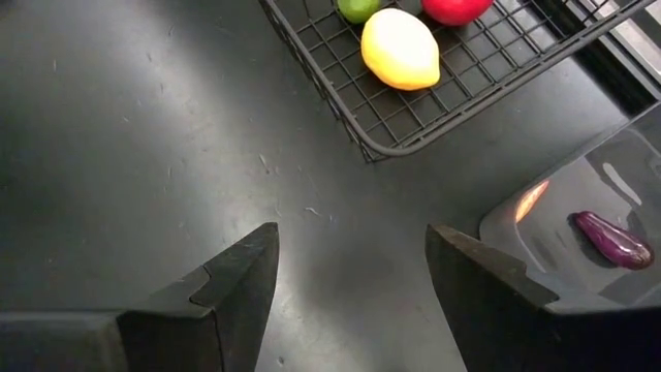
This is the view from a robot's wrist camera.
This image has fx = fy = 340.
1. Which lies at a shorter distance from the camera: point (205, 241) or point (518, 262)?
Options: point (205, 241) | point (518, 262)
point (518, 262)
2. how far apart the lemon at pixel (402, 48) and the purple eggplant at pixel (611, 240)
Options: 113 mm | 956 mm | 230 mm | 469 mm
230 mm
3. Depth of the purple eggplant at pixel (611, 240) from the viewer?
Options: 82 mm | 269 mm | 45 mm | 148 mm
269 mm
